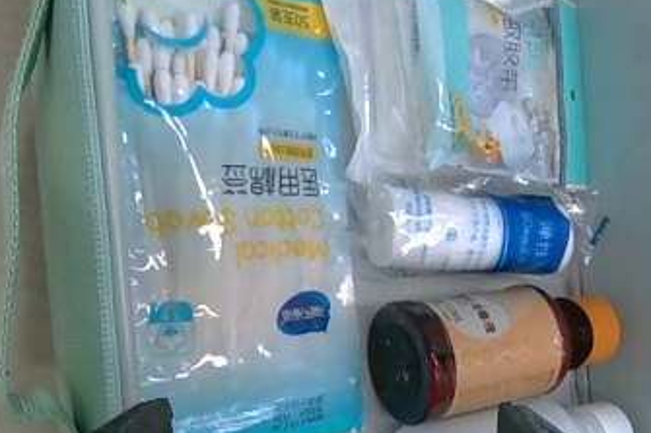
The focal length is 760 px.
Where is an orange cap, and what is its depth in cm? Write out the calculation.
Position in the image: (605, 325)
Opposite edges: (593, 298), (606, 358)
Size in the image = sqrt((606 - 593)^2 + (358 - 298)^2) = 61 px
Actual size: about 2.5 cm
Distance from the camera = focal length * actual size / size in the image = 760 * 2.5 / 61 = 31.1 cm
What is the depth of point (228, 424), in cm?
25.4
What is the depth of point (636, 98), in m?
0.301
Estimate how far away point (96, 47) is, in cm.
17.8
